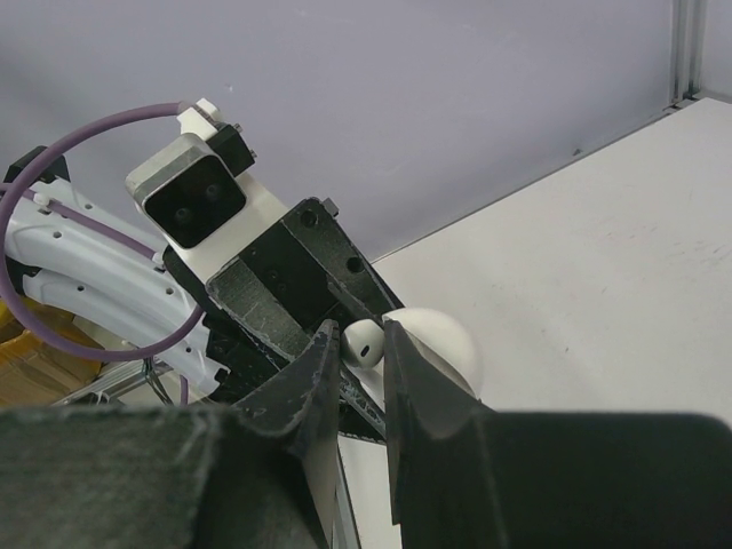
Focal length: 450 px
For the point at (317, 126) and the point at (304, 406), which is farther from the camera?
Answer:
the point at (317, 126)
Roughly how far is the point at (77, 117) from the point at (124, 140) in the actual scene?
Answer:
5.8 centimeters
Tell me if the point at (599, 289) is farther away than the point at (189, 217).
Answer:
yes
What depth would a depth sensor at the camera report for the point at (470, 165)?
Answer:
74.8 centimeters
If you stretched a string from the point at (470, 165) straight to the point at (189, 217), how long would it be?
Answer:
61.7 centimeters
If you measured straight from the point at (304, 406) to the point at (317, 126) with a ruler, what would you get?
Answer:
62.3 centimeters
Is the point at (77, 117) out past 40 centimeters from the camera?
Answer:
yes
